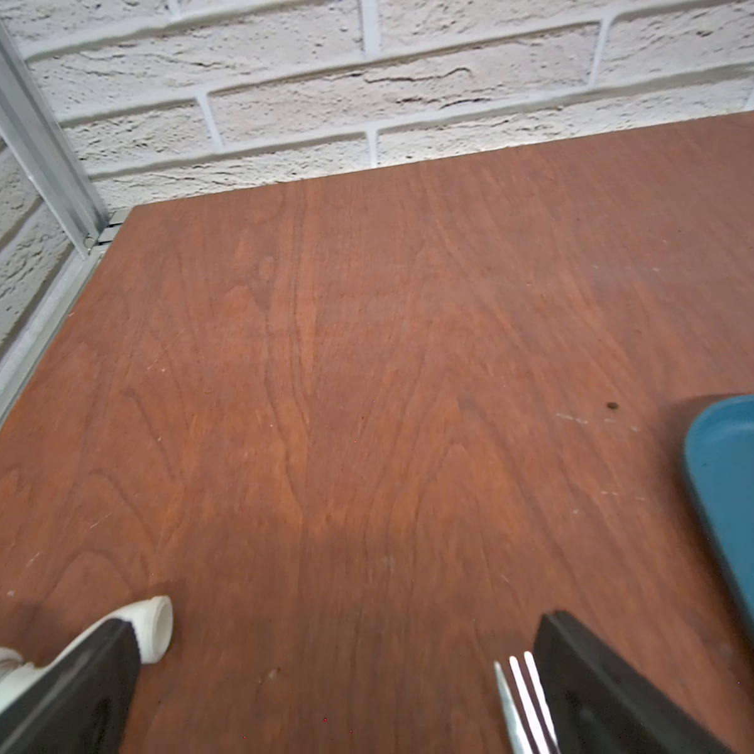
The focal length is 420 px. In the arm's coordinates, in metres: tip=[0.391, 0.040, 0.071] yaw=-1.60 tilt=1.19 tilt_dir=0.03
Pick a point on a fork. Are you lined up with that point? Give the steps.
Fork: pixel (523, 703)
Going straight down, the gripper lands at: (371, 668)
Offset right in the picture: about 0.047 m
Offset up in the picture: about -0.010 m
Picture right, in the arm's axes = (cos(yaw), sin(yaw)) = (cos(-1.60), sin(-1.60)) = (-0.029, -1.000)
Picture up, in the arm's axes = (-sin(yaw), cos(yaw)) = (1.000, -0.029)
Move = offset right * picture right + offset up * picture up = 0.047 * (-0.029, -1.000) + (-0.010) * (1.000, -0.029) = (-0.011, -0.047) m
Target = tip + move = (0.391, 0.040) + (-0.011, -0.047) = (0.380, -0.007) m
Distance to move = sqrt((-0.011)^2 + (-0.047)^2) = 0.048 m
Lined up (within 0.02 m)? 0.048 >= 0.02, so no
